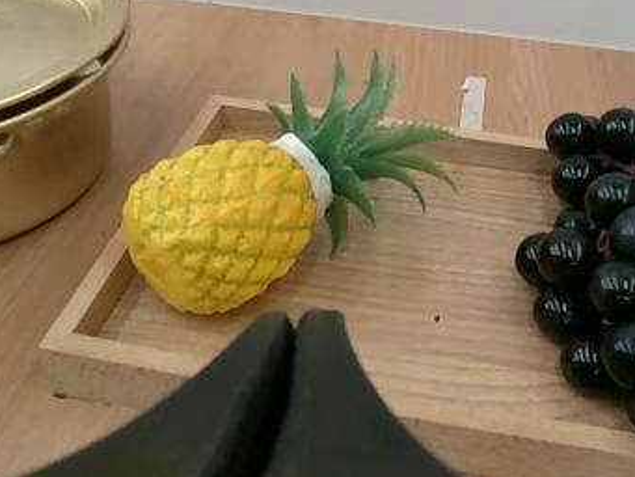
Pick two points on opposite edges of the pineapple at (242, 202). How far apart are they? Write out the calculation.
Physical span ≈ 10.9 cm
Opposite edges: (135, 260), (385, 127)
Span in the image = √((385 − 135)² + (260 − 127)²) = 283 px
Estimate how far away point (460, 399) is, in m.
0.243
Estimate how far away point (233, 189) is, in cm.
24.0
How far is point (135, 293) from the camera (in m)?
0.273
